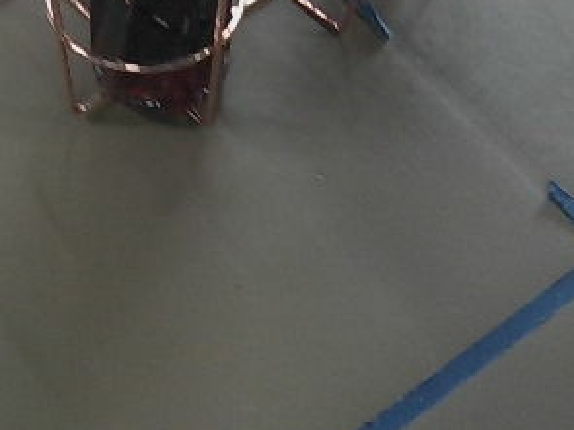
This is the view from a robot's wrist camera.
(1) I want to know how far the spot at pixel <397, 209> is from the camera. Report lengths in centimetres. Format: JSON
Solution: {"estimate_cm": 44.0}
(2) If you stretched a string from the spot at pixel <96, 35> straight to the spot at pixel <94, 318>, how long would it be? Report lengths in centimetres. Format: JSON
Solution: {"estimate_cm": 13.2}
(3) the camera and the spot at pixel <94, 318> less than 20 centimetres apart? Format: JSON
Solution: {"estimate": false}
